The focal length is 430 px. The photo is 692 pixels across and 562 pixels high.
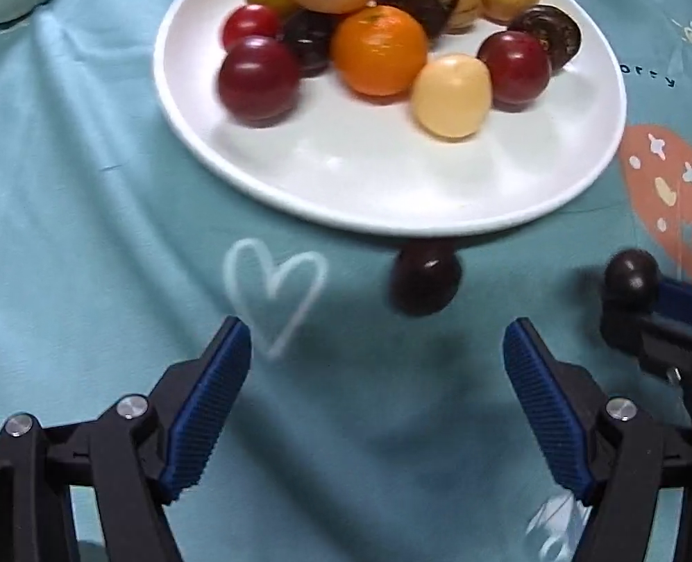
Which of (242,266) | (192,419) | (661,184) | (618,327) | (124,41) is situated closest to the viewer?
(192,419)

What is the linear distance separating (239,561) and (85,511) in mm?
68

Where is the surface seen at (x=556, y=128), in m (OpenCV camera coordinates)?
(0.110, -0.077, 0.192)

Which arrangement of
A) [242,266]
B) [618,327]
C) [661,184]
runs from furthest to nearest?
[661,184]
[242,266]
[618,327]

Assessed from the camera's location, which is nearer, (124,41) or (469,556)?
(469,556)

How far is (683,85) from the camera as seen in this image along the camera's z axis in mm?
217

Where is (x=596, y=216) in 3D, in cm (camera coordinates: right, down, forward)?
(12.4, -2.8, 18.4)

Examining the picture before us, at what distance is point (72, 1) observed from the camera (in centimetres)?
23.0

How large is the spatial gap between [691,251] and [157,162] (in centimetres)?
28.6

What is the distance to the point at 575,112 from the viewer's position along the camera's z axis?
0.192 m

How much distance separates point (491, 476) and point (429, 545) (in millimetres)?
37

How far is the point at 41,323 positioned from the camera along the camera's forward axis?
6.27 inches

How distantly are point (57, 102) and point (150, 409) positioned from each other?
0.210m

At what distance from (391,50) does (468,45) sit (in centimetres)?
8.0

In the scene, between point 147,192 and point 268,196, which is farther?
point 147,192

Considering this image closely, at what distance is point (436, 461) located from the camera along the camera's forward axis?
152mm

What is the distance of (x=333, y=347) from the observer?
0.540ft

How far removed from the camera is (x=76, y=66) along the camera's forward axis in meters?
0.203

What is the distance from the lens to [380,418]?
0.157 meters

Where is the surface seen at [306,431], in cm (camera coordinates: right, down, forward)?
(-1.5, 5.7, 15.3)

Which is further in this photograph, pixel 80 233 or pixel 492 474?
pixel 80 233

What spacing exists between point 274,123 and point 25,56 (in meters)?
0.215

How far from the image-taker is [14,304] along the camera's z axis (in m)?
0.160
